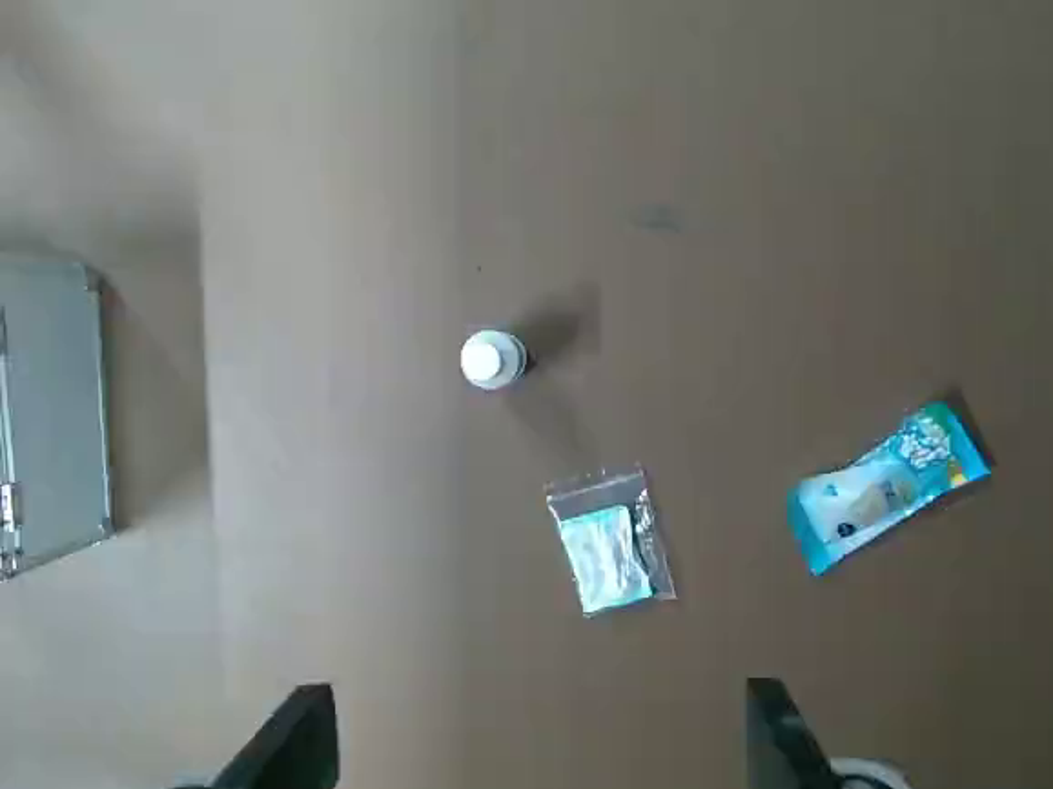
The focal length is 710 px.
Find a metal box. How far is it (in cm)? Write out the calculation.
Pixel: (55, 441)
Opposite edges: (56, 263), (56, 556)
Size in the image = 556 - 263 = 293 px
Physical size ~ 24.2 cm
Depth = focal length * physical size / size in the image = 710 * 24.2 / 293 = 58.6 cm
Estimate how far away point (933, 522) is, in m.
0.627
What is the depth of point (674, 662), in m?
0.654
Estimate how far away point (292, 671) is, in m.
0.670
